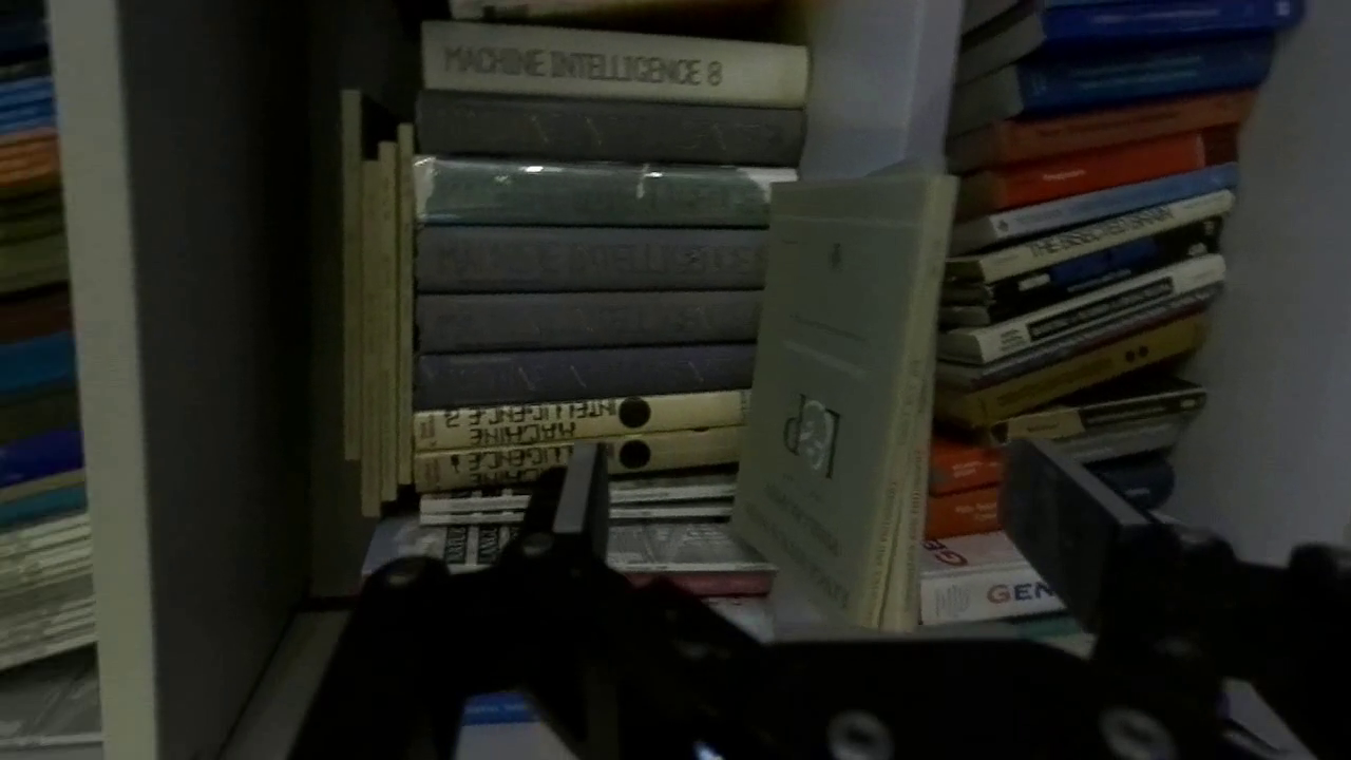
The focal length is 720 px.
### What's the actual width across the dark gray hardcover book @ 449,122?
3.8 cm

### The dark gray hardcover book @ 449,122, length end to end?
25.5 cm

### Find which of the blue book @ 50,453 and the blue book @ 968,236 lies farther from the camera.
the blue book @ 968,236

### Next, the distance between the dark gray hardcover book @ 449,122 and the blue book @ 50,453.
29.8 cm

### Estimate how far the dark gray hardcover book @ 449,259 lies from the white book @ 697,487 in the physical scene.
23.6 cm

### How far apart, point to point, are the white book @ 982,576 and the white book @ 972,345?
17.7 cm

